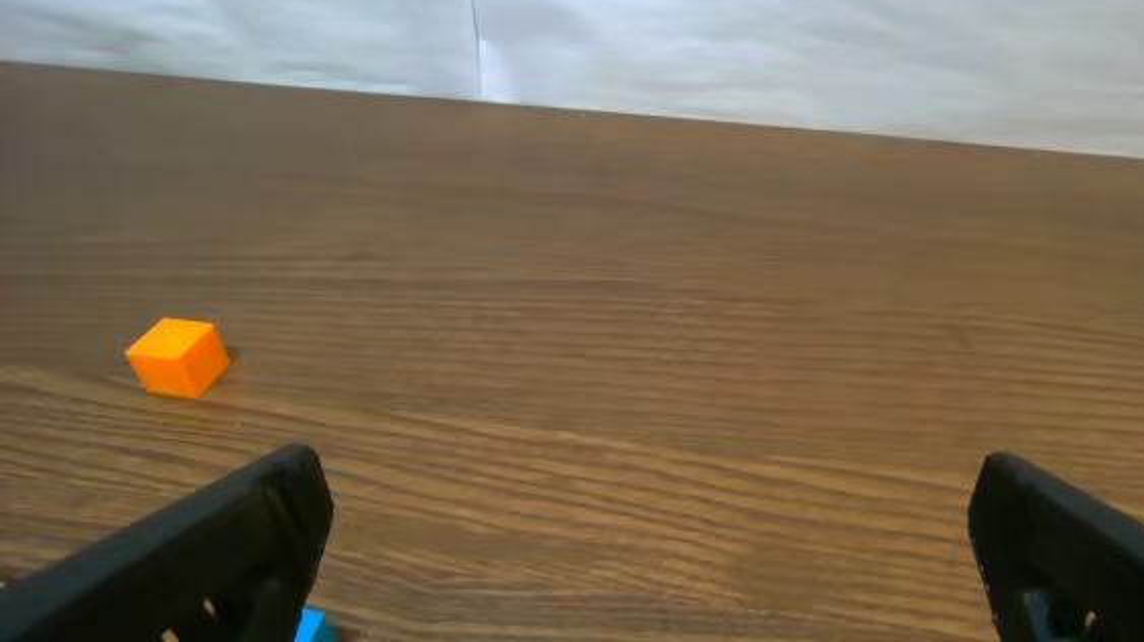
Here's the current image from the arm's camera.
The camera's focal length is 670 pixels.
Question: Before I do anything, I need to know how wide the orange cube is. [meters] Answer in a sentence.
Answer: Measured across, the orange cube comes to 0.042 m.

